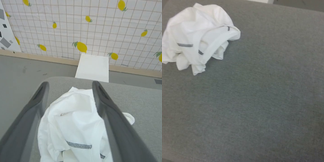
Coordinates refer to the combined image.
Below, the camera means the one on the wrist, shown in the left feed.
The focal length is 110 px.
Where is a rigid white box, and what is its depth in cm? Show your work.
Location: (92, 67)
Endpoints: (78, 65), (108, 69)
Apparent span = √((108 - 78)² + (69 - 65)²) = 30 px
Actual span ≈ 21.7 cm
Distance from the camera = focal length · actual span / apparent span = 110 · 21.7 / 30 = 79.6 cm
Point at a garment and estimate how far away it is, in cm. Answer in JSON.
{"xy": [73, 121], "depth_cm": 24.0}
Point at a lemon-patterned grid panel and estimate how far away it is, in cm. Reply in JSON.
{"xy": [102, 34], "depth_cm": 74.6}
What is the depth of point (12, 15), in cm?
80.1
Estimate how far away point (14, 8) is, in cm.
75.9
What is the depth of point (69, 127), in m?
0.240
